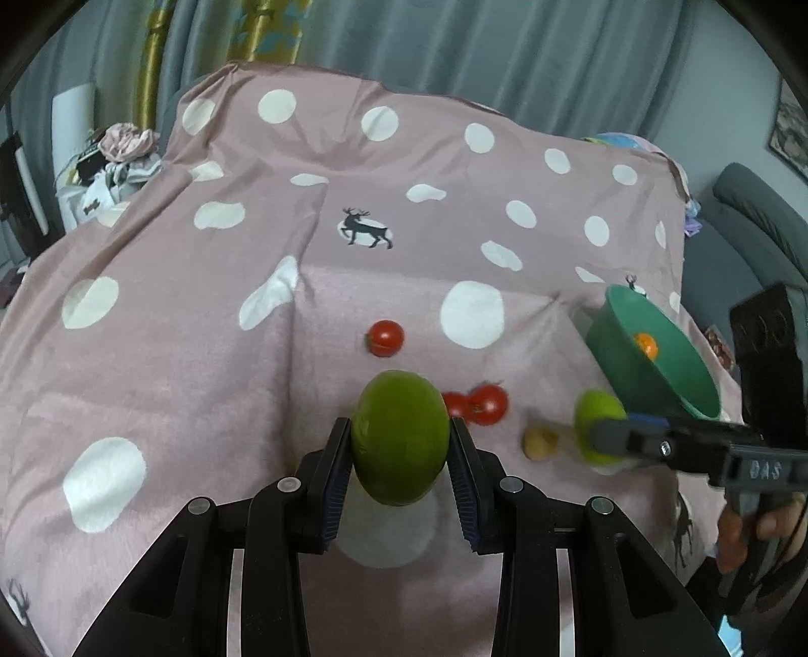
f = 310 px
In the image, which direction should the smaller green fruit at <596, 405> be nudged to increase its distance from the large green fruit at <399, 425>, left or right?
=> Right.
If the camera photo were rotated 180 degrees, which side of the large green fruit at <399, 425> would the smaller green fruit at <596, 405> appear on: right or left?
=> Left.
